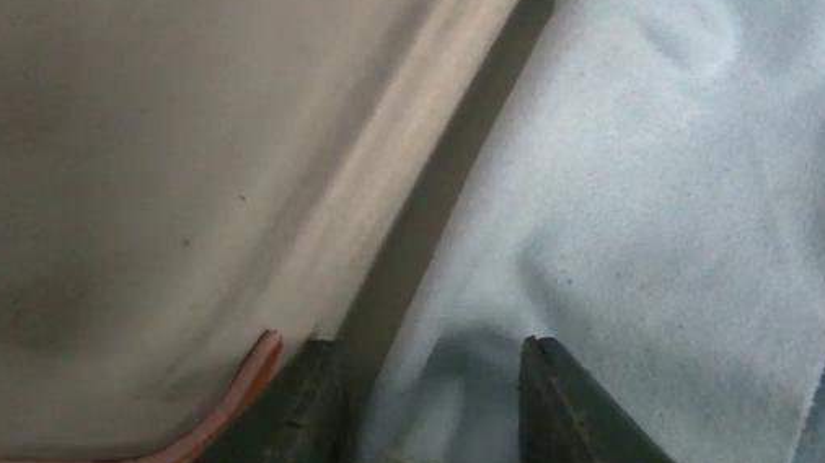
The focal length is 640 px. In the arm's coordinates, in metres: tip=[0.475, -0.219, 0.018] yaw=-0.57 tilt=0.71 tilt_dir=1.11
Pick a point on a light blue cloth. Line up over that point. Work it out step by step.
Light blue cloth: at (685, 181)
Spot straight below the gripper: (430, 380)
Error right in the image ≈ 0.039 m
Error up in the image ≈ 0.028 m
Image right, in the arm's axes = (cos(yaw), sin(yaw)) = (cos(-0.57), sin(-0.57)) = (0.842, -0.540)
Image up, in the arm's axes = (-sin(yaw), cos(yaw)) = (0.540, 0.842)
Move = error right × image right + error up × image up = 0.039 × (0.842, -0.540) + 0.028 × (0.540, 0.842) = (0.048, 0.003) m
Target = tip + move = (0.475, -0.219) + (0.048, 0.003) = (0.523, -0.216) m
Length of the move = √(0.048² + 0.003²) = 0.048 m
Lined up to begin with (within 0.02 m)? 0.048 ≥ 0.02, so no
